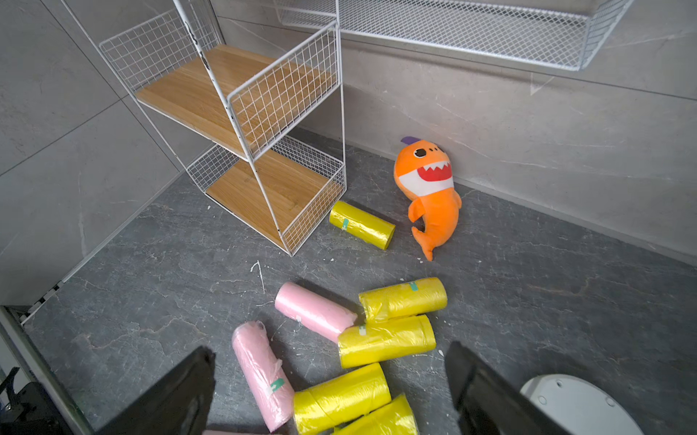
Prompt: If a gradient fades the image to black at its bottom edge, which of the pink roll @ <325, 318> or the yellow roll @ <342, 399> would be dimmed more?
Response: the yellow roll

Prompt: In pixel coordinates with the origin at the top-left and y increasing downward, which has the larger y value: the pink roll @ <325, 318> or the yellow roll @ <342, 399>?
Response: the yellow roll

